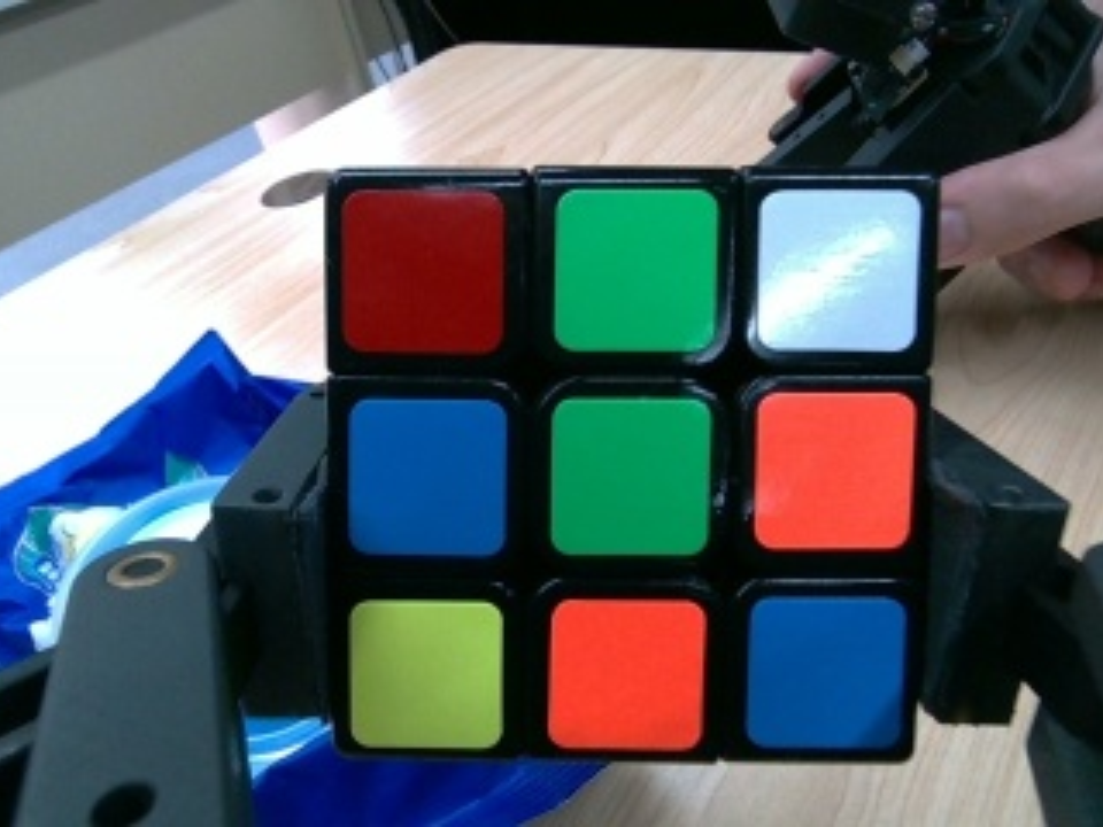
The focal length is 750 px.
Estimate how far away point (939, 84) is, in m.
0.189
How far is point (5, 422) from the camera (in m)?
0.329
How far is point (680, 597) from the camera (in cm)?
7.8
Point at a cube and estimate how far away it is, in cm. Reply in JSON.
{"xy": [625, 466], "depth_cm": 7.8}
